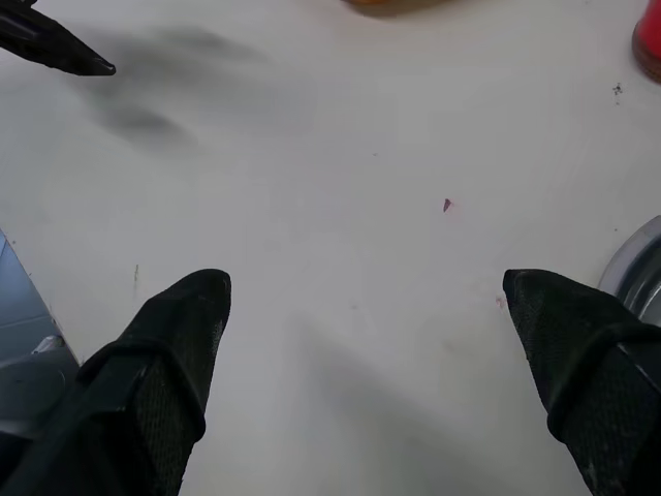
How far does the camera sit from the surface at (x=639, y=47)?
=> I'd estimate 19.0 cm.
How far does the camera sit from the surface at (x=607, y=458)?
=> I'd estimate 6.4 cm.
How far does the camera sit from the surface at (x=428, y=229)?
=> I'd estimate 18.0 cm.
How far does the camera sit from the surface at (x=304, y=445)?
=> I'd estimate 13.9 cm.
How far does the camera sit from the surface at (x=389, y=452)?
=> I'd estimate 13.2 cm.
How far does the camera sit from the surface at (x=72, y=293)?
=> I'd estimate 20.7 cm.
